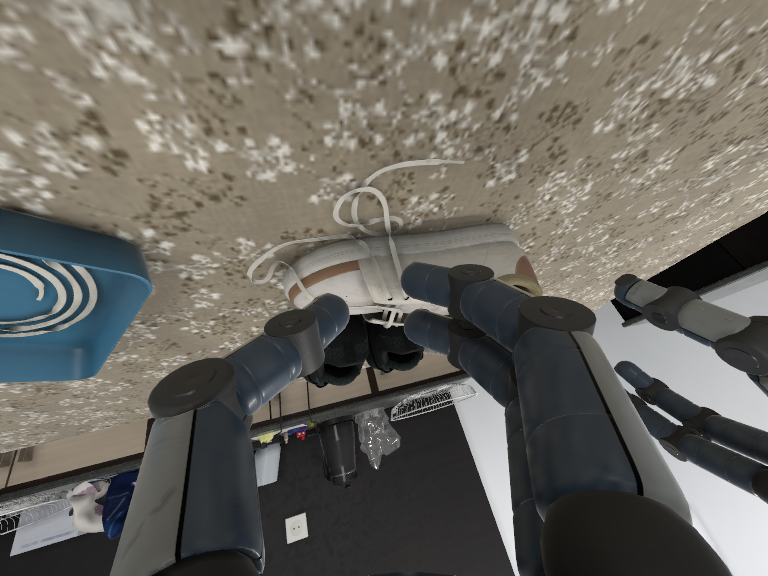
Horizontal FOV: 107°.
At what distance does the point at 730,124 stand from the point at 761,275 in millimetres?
981

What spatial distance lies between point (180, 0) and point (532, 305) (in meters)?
0.19

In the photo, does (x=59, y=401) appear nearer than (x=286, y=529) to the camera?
Yes

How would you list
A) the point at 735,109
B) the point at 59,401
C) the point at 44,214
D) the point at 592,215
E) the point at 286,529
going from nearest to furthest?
the point at 44,214, the point at 735,109, the point at 592,215, the point at 59,401, the point at 286,529

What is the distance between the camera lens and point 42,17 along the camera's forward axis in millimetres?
121

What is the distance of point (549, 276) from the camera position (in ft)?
1.82

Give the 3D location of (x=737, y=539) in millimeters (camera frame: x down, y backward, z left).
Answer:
(1136, -1293, -1596)

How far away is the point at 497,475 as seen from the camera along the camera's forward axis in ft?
4.62

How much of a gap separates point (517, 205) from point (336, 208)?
20.9cm

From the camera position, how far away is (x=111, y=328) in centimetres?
28.9

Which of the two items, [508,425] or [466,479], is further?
[466,479]

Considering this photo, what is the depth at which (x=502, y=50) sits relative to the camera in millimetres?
180

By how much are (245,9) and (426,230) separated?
0.753 ft

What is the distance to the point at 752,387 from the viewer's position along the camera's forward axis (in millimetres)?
1169

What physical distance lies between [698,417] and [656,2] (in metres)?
0.28

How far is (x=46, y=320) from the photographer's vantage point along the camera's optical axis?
0.28 metres

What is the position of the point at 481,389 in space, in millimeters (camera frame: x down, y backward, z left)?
(570, -1609, -548)

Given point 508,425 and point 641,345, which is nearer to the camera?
point 508,425

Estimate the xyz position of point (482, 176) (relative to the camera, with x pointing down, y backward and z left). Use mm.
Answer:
(-106, -272, -94)

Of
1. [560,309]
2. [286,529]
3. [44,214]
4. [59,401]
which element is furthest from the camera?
[286,529]

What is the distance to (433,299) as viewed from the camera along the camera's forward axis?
0.358ft

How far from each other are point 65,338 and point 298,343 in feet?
1.29

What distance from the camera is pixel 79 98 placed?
0.15 m
